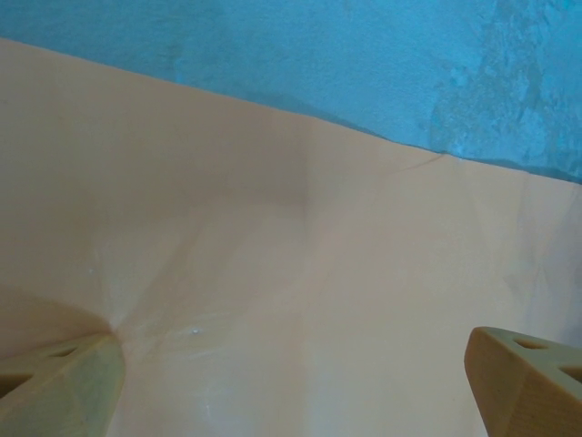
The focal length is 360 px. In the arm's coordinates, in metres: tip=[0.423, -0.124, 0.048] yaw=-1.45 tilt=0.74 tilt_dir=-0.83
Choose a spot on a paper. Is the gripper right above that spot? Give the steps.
Paper: pixel (292, 272)
Going straight down, the gripper lands at: (237, 315)
Gap right in the image ≈ 0.022 m
Gap up in the image ≈ 0.011 m
Image right, in the arm's axes = (cos(yaw), sin(yaw)) = (cos(-1.45), sin(-1.45)) = (0.121, -0.993)
Image up, in the arm's axes = (-sin(yaw), cos(yaw)) = (0.993, 0.121)
Move = gap right × image right + gap up × image up = 0.022 × (0.121, -0.993) + 0.011 × (0.993, 0.121) = (0.014, -0.021) m
Goal = tip + move = (0.423, -0.124) + (0.014, -0.021) = (0.437, -0.145) m
Distance to move = √(0.014² + (-0.021)²) = 0.025 m
Lined up (within 0.02 m)? 0.025 ≥ 0.02, so no
